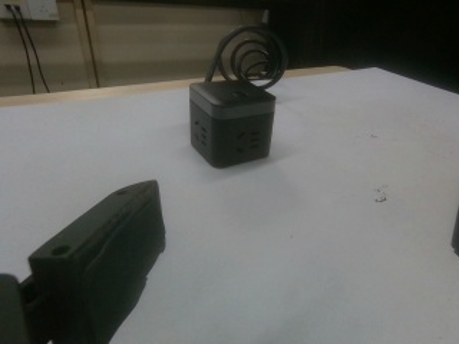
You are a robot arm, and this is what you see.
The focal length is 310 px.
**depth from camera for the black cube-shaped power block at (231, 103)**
24.2 cm or so.

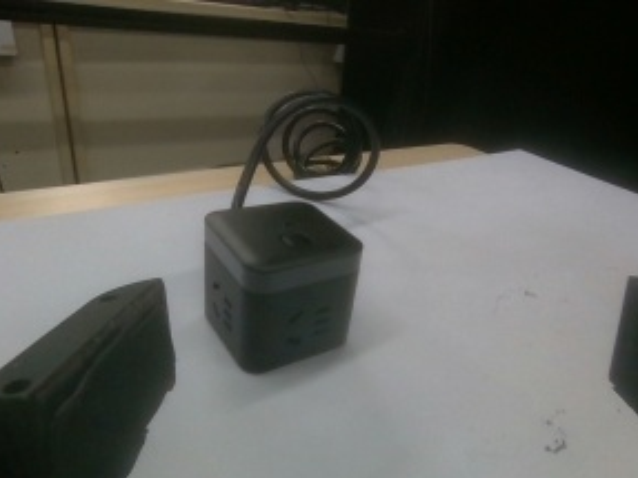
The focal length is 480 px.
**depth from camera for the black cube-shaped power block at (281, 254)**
20.6 cm or so.

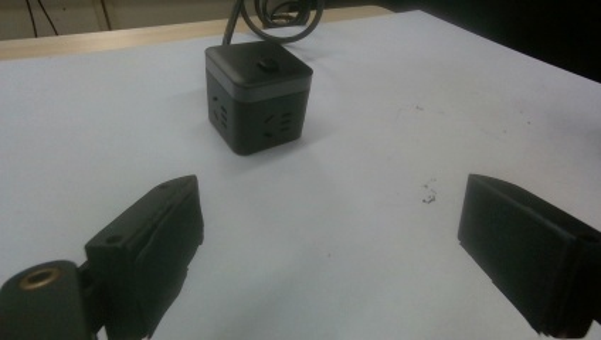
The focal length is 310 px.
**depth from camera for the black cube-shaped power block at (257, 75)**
19.4 cm or so.

